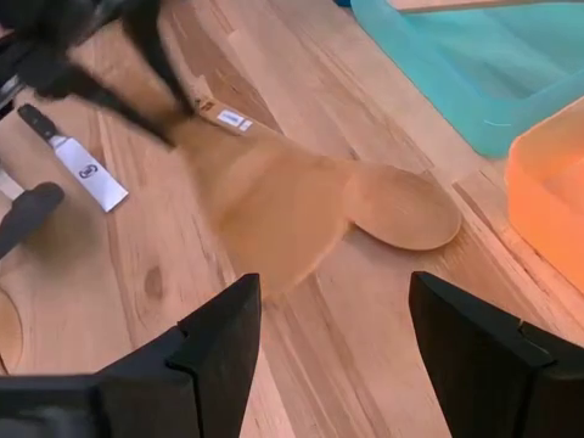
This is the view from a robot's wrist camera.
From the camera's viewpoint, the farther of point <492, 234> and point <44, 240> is point <44, 240>.
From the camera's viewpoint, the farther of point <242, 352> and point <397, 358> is point <397, 358>.
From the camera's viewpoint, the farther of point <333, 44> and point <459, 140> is point <333, 44>.
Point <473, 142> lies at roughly 12 inches from the camera.
